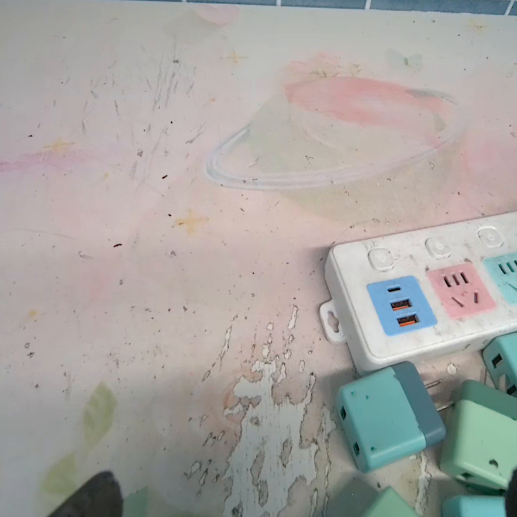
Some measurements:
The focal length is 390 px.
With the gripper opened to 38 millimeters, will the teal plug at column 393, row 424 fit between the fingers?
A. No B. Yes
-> A. No
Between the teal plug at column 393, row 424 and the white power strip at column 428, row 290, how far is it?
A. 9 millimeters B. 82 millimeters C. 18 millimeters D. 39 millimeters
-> B. 82 millimeters
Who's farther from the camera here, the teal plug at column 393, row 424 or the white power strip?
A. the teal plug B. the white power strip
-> B. the white power strip
